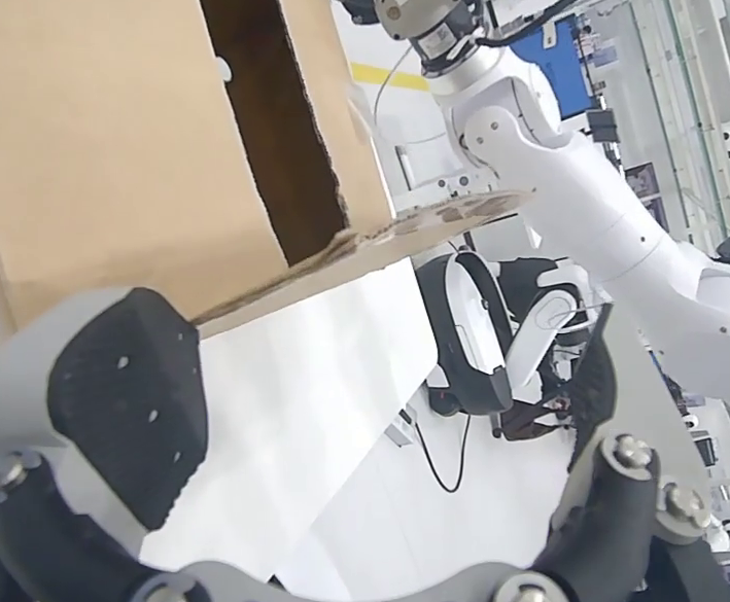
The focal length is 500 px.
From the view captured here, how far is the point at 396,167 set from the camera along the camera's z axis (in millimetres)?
2643

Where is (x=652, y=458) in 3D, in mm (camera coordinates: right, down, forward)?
(47, 26, 81)

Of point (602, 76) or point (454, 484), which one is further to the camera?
point (602, 76)

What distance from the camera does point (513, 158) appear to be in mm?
463

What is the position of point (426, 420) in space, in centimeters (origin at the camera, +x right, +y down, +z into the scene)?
(27.0, 51.7, 216.0)

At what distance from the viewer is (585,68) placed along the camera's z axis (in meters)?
5.46

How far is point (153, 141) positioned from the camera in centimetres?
19.5

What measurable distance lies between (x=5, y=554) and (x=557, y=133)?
19.69 inches

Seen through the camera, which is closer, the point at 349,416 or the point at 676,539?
the point at 676,539

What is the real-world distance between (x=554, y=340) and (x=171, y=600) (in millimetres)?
2220

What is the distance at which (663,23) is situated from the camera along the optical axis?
534.9cm

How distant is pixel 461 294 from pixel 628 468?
1.98 meters

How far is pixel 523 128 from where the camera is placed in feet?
1.50

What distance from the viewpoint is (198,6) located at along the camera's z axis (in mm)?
234

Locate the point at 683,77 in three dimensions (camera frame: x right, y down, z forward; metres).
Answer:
(3.585, -2.517, 5.411)

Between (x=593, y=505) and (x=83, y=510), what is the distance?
8.0 cm

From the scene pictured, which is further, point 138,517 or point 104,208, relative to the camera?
point 104,208

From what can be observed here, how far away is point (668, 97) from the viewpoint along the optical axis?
5534mm

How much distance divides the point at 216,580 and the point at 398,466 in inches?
77.30

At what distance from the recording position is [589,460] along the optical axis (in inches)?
3.26

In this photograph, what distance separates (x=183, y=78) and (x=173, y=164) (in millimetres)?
46

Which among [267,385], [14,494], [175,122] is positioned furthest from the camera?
[267,385]

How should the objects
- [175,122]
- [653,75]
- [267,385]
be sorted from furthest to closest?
[653,75] > [267,385] > [175,122]
